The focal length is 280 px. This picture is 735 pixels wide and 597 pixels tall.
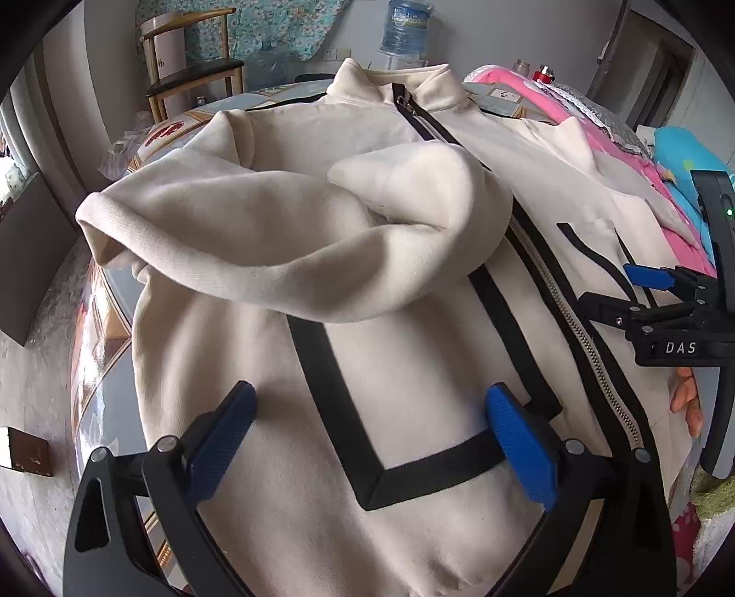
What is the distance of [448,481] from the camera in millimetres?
99

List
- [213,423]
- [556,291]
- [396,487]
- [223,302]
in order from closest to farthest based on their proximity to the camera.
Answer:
[213,423], [396,487], [223,302], [556,291]

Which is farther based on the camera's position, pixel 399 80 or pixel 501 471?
pixel 399 80

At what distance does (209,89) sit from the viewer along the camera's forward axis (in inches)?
42.71

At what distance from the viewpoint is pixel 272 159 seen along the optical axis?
20.4 cm

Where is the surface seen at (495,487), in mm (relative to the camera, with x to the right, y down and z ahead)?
(57, 80, 98)

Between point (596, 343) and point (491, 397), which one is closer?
point (491, 397)

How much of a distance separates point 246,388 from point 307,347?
0.035 m

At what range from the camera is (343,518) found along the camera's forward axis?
0.299 feet

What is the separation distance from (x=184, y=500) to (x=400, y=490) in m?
0.083

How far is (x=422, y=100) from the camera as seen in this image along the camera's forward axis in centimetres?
29.8

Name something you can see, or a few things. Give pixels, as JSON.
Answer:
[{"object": "table", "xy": [106, 331]}]

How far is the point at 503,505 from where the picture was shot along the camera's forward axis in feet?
0.303

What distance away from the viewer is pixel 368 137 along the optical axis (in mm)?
230

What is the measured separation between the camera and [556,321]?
0.147 m

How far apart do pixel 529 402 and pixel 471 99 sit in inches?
16.93

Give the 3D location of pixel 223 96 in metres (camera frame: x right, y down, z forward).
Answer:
(-0.864, -1.270, 1.171)

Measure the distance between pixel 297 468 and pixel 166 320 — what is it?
9.8cm
